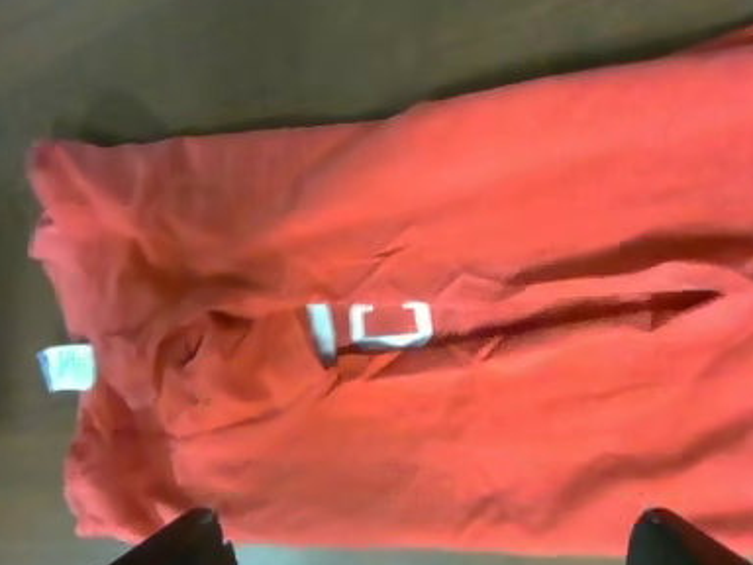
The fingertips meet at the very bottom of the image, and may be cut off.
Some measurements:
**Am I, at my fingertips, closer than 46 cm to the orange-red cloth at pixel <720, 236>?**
Yes.

